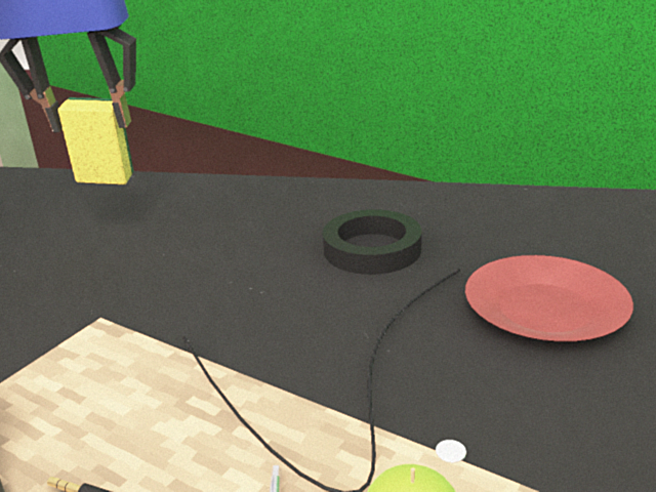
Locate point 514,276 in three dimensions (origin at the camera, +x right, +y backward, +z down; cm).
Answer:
(18.7, -72.3, 3.0)

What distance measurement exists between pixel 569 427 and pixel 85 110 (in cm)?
56.0

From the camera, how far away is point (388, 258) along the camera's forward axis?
2.464 feet

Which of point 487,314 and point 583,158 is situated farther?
point 583,158

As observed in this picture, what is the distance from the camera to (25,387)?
2.005 feet

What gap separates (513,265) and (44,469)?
0.473m

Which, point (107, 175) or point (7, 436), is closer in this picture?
point (7, 436)

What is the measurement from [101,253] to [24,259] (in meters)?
0.092

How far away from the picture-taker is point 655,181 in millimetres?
2510

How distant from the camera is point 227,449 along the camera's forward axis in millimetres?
536

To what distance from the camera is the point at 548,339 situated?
0.613 meters

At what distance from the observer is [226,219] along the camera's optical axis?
893mm

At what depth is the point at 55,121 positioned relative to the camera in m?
0.765

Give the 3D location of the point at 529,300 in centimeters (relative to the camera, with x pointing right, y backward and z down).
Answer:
(19.4, -69.3, 5.3)

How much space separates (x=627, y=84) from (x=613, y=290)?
6.545ft

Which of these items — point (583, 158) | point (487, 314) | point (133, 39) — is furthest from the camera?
point (583, 158)

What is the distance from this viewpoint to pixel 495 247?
0.797 metres
